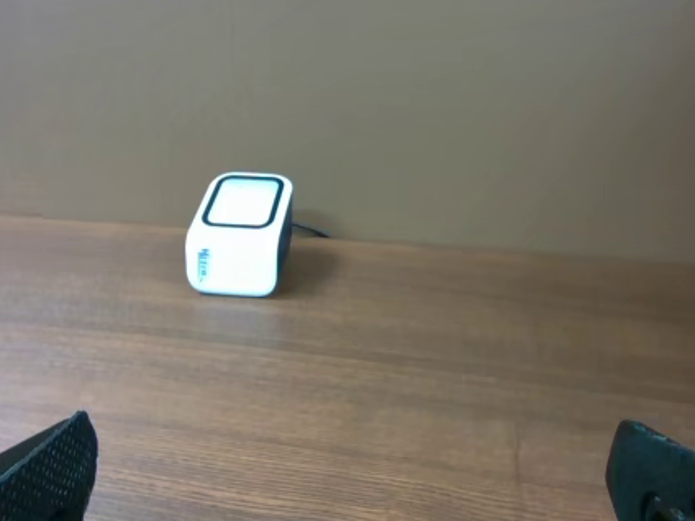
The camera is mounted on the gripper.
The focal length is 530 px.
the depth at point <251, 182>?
55.6 cm

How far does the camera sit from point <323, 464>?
33.3 cm

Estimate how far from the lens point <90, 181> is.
66.1 cm

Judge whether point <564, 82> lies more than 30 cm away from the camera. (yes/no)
yes

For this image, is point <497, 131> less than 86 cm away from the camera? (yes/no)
yes

